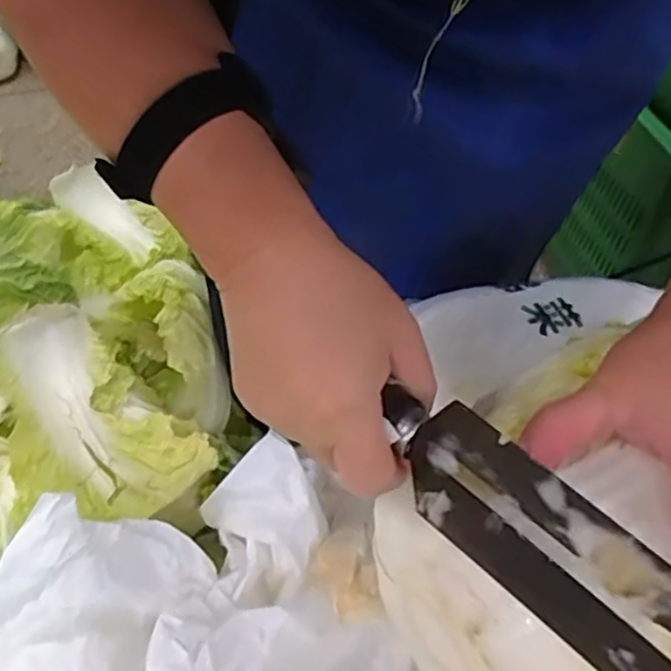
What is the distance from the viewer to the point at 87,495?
0.595 m

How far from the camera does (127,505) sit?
23.50 inches

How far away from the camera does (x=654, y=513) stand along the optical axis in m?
0.289

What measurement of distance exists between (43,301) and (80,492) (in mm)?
195

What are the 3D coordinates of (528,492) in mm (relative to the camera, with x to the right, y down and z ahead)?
(68, 56, 253)

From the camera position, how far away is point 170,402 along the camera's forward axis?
0.759 meters

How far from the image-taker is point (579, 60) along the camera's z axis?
0.459m

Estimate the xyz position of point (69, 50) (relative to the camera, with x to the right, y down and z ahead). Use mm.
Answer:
(-117, -126, 283)

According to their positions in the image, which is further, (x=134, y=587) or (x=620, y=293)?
(x=620, y=293)

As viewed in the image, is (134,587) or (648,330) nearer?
(648,330)

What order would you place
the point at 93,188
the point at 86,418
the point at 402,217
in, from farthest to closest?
the point at 93,188 > the point at 86,418 > the point at 402,217

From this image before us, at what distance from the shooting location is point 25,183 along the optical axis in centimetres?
126.3

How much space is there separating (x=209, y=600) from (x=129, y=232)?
552mm

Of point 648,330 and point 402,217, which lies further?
point 402,217

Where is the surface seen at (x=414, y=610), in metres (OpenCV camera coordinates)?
(0.037, 0.133, 0.337)

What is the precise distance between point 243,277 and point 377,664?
34.9 cm

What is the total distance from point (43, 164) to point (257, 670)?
115.0 cm

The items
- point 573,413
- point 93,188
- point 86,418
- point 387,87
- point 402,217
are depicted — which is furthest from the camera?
point 93,188

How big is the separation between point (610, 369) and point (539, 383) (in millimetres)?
42

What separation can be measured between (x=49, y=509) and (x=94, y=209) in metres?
0.510

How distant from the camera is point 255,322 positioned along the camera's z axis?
28.5 cm

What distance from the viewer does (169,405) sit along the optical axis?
0.755m

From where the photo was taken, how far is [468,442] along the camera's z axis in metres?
0.270
